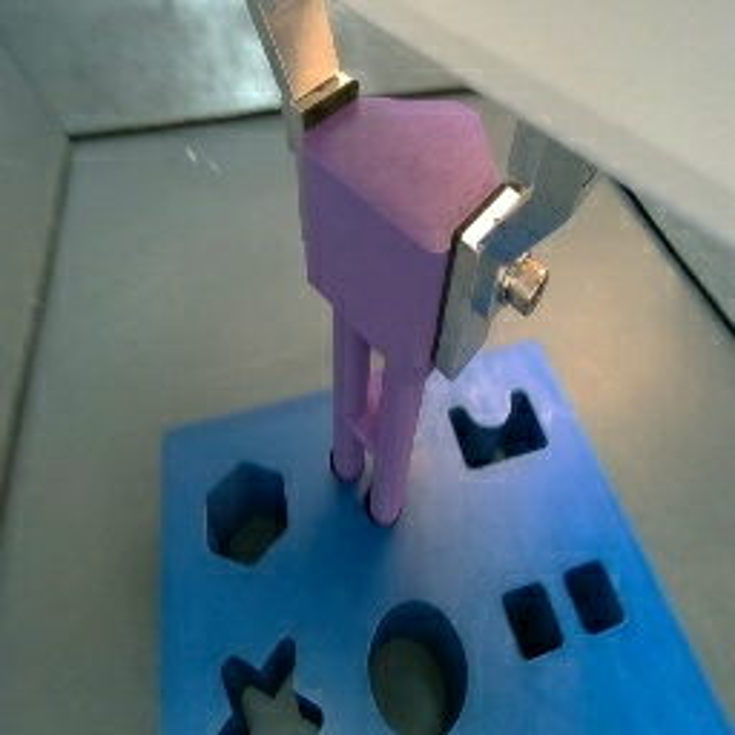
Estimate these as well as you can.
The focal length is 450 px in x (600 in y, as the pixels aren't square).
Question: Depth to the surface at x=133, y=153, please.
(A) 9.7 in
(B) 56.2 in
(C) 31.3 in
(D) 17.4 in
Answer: (D) 17.4 in

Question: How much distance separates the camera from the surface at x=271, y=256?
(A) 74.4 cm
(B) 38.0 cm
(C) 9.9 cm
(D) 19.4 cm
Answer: (B) 38.0 cm

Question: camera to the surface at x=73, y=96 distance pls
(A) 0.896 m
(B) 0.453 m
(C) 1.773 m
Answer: (B) 0.453 m

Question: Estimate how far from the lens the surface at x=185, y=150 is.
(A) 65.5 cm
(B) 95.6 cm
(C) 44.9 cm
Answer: (C) 44.9 cm

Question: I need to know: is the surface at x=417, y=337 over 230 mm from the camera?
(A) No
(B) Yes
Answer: (A) No

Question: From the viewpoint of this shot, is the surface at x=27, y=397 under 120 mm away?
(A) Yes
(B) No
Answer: (B) No

